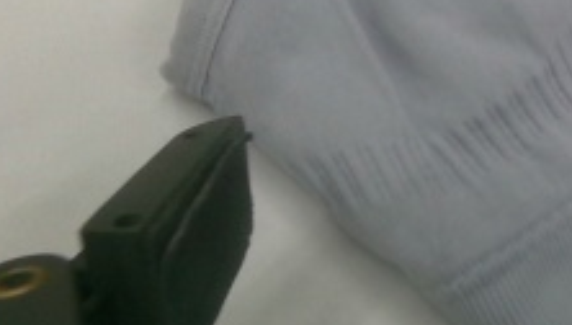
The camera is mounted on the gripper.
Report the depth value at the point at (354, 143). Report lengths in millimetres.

139

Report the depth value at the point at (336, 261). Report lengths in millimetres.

146

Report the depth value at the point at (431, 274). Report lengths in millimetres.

123

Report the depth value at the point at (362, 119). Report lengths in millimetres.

143

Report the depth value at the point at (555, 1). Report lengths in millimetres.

167

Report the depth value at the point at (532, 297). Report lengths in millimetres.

123

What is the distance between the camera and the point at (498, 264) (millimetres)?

125

